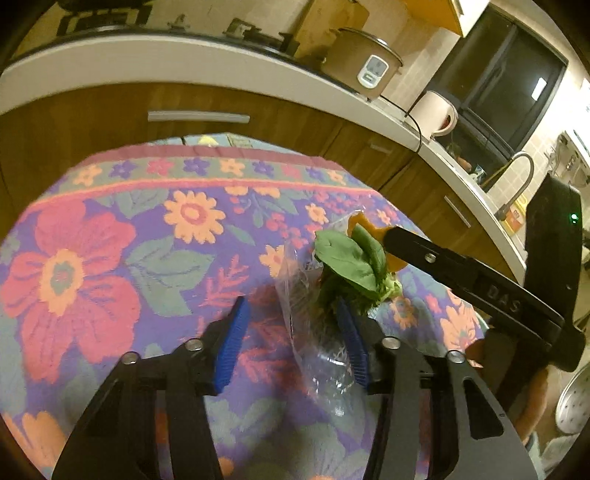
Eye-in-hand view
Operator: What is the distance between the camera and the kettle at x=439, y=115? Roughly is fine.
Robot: 72 cm
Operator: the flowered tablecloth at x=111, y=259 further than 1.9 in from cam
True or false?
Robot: true
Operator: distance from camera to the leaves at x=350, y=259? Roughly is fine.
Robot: 13 cm
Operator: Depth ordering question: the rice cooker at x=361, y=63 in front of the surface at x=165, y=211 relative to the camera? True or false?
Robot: false
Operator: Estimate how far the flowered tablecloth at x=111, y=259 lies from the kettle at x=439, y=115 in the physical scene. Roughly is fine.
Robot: 112 cm
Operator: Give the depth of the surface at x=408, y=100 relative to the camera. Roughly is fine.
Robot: 101 cm
